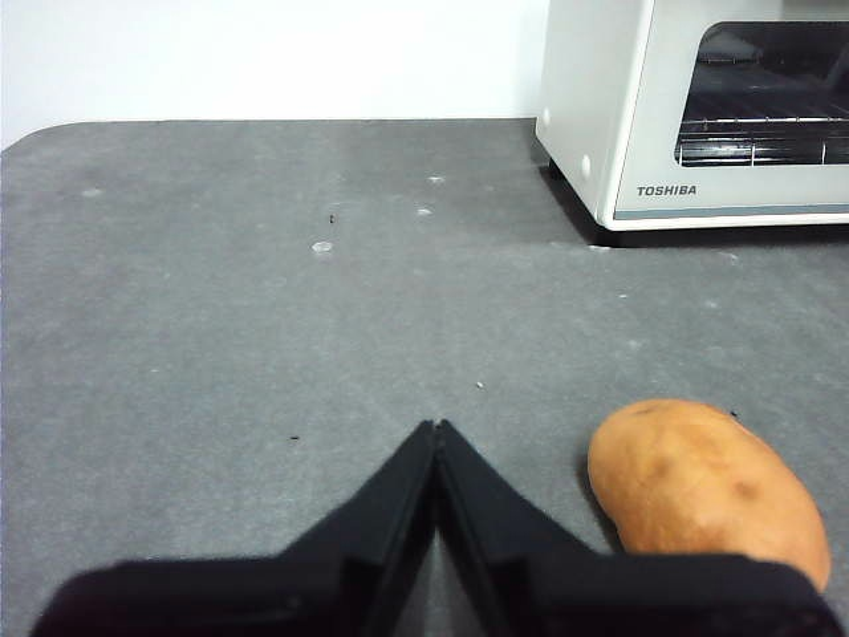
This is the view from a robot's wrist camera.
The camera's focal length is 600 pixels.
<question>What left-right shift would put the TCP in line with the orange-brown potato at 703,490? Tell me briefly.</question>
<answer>About 8.6 centimeters to the right.</answer>
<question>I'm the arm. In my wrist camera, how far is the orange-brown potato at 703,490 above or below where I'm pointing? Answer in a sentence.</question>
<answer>Moving 4.9 centimeters down aligns it.</answer>
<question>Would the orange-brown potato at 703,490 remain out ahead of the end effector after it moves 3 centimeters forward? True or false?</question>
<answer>true</answer>
